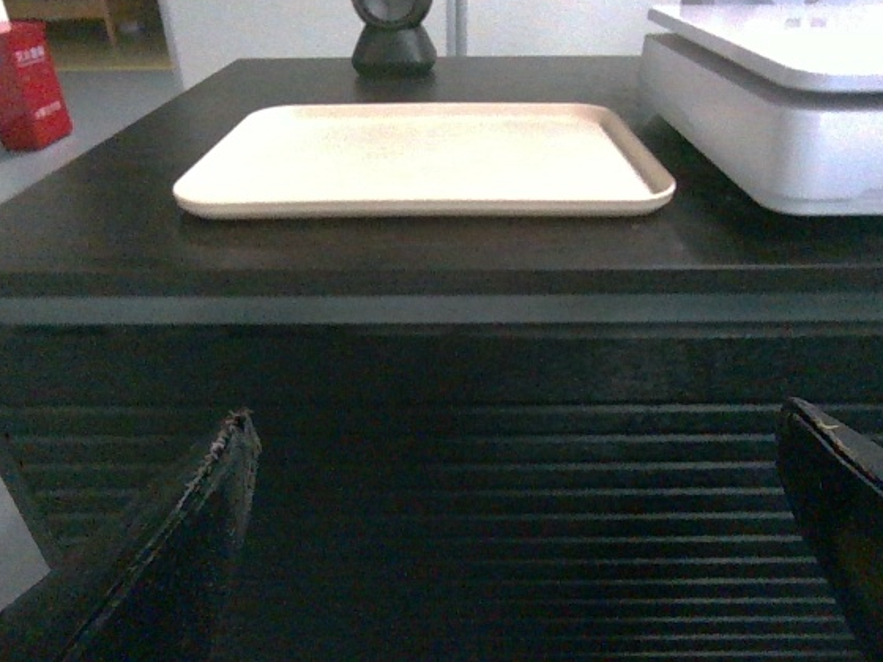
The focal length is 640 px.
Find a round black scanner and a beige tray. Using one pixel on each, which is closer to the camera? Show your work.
Round black scanner: at (391, 8), depth ≈ 71.8 cm
Beige tray: at (428, 159), depth ≈ 46.3 cm
Depths: 46.3 < 71.8
Closer to the camera: beige tray
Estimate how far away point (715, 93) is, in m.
0.420
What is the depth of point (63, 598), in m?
0.065
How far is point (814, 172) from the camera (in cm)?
32.9
